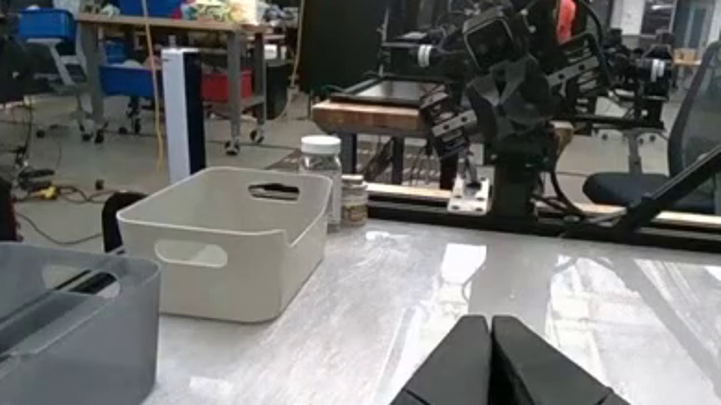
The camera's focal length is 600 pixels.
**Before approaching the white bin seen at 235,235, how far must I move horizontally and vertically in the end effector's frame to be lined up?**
left: 16.7 centimetres; down: 9.7 centimetres

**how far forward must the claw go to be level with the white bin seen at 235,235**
33.7 centimetres

